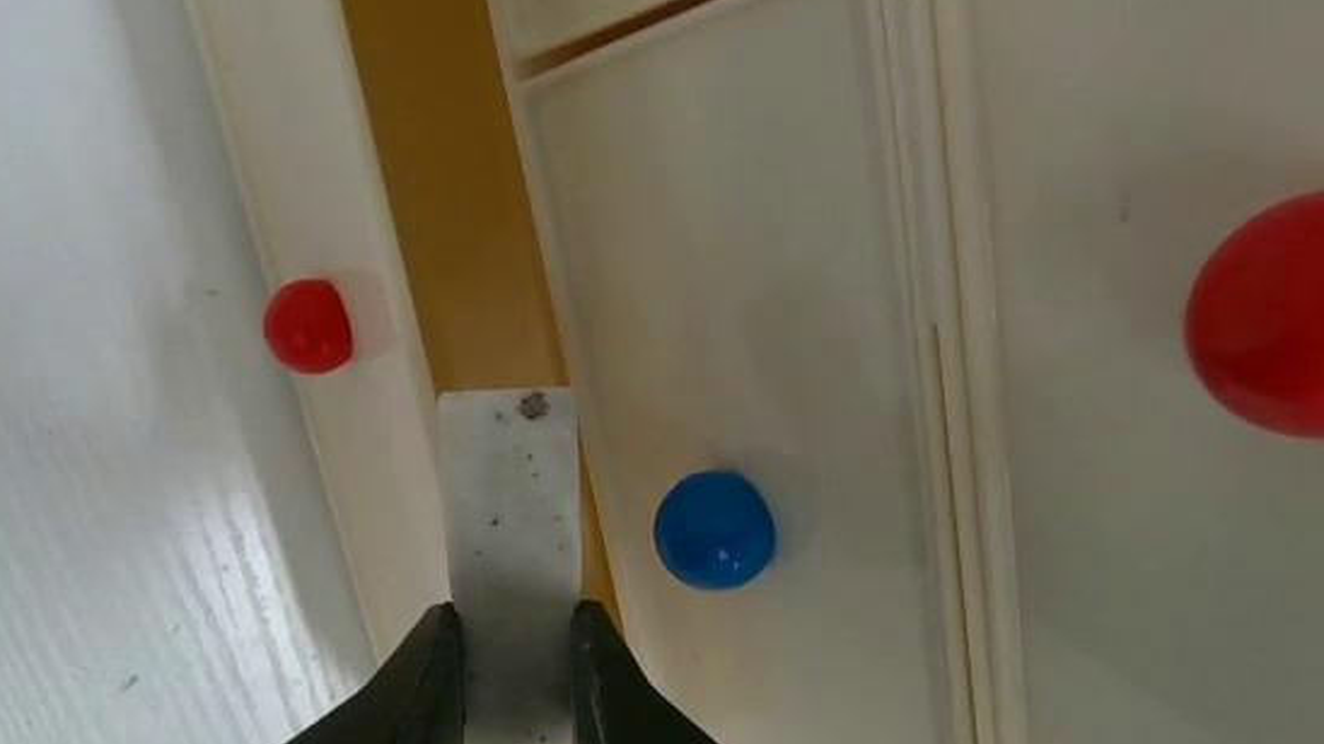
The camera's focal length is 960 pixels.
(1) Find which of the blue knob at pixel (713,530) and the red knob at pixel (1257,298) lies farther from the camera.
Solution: the blue knob
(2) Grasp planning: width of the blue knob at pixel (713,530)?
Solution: around 0.019 metres
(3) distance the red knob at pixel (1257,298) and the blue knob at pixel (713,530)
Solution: around 0.082 metres
